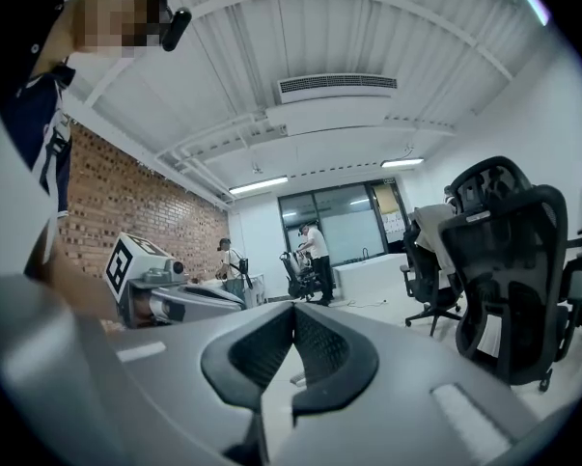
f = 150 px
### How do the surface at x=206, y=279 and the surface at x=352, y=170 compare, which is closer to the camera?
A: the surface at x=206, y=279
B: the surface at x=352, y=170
A: the surface at x=206, y=279

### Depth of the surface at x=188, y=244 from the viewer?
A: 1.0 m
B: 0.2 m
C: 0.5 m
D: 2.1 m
D: 2.1 m

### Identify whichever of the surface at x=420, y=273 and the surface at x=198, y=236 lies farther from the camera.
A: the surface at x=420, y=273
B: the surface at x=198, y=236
B: the surface at x=198, y=236

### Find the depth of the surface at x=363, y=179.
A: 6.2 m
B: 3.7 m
B: 3.7 m

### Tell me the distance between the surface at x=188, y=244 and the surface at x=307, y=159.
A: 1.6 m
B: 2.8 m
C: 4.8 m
B: 2.8 m

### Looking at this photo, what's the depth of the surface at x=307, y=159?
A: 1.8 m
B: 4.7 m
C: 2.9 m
C: 2.9 m

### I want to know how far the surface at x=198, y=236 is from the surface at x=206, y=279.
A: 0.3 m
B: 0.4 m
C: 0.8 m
C: 0.8 m

